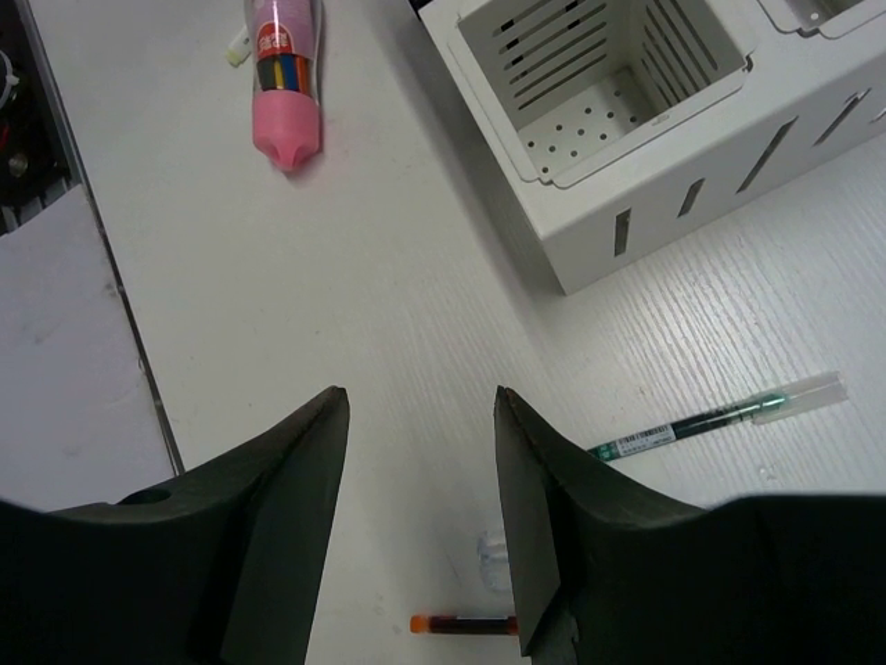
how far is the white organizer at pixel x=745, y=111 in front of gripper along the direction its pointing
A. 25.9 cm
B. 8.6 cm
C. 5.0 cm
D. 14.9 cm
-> B. 8.6 cm
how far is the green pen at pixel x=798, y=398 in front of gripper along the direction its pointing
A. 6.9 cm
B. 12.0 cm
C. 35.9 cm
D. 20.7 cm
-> A. 6.9 cm
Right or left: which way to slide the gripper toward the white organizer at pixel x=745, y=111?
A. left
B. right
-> B. right
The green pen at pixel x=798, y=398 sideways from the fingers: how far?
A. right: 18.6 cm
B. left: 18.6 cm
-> A. right: 18.6 cm
